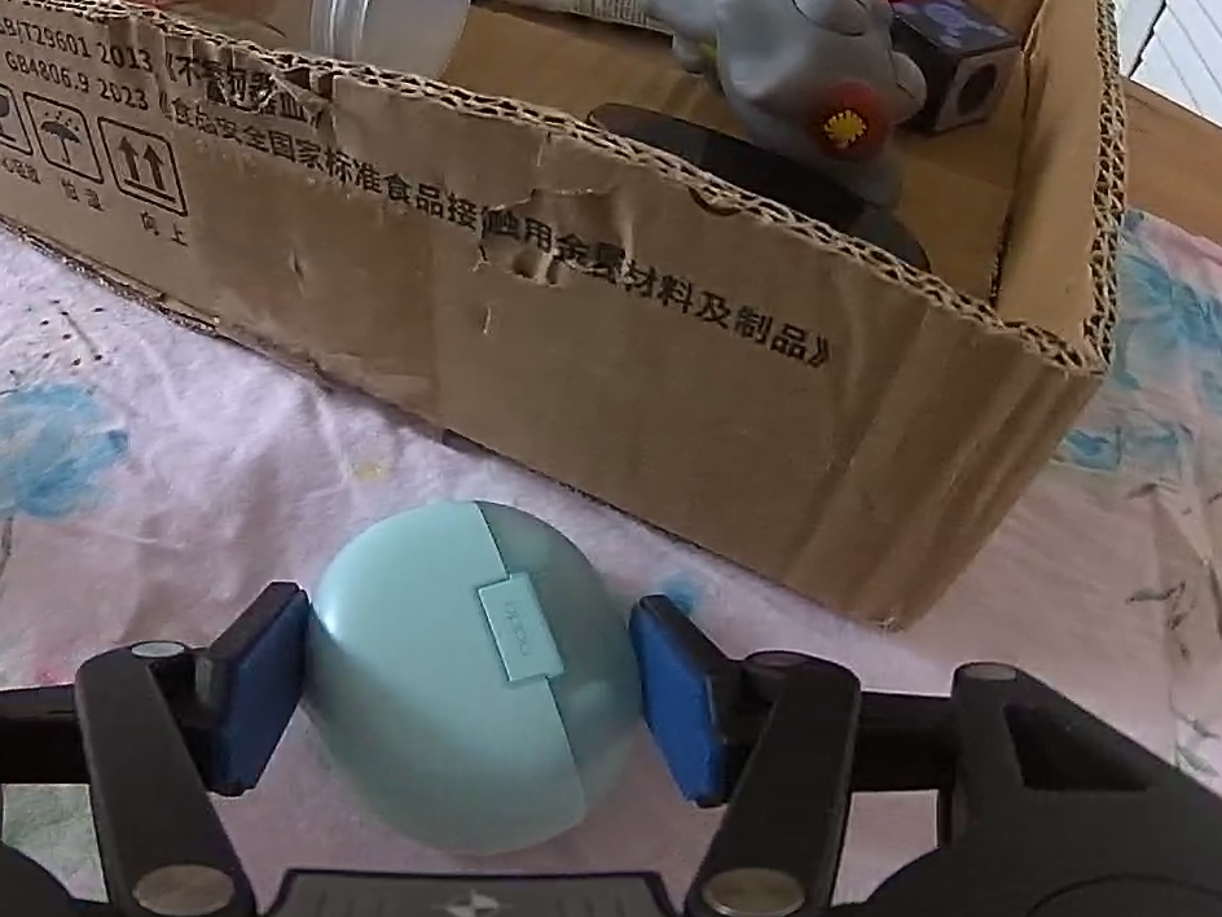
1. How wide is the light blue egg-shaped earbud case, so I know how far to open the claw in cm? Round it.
5 cm
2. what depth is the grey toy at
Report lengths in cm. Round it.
18 cm
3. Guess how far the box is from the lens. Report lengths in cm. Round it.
13 cm
